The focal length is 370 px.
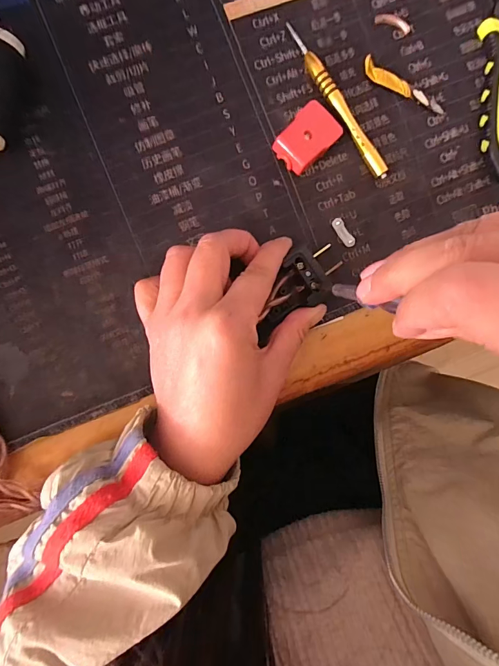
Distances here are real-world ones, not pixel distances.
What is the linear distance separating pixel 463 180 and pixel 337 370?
0.516 ft

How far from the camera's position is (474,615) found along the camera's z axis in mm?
187

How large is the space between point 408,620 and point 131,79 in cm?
36.7

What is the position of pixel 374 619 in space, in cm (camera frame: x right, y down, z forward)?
(7.3, 16.5, 21.4)

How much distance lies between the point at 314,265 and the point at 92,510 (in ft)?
0.60

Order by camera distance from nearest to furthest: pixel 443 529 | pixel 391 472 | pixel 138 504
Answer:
1. pixel 138 504
2. pixel 443 529
3. pixel 391 472

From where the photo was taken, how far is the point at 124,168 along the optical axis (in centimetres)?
24.1

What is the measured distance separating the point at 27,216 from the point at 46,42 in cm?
10.9

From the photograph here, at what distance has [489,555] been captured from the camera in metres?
0.21

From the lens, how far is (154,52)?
0.24m

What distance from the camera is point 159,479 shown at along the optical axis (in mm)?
189

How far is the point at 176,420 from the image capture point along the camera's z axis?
20.1 cm

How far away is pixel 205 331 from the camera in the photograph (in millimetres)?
185

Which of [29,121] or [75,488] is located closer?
[75,488]

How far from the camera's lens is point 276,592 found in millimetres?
251

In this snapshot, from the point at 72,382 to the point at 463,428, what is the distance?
12.29 inches

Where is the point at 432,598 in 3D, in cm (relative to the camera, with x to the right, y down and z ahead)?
(10.3, 15.0, 20.8)

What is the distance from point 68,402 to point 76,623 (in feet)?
0.39

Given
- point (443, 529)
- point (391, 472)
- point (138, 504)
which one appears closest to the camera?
point (138, 504)

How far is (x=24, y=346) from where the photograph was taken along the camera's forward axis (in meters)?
0.24

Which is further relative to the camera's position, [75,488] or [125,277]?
[125,277]

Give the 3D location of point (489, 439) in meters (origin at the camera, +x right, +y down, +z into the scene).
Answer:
(0.190, 0.085, 0.293)

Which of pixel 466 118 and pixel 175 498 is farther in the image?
pixel 466 118
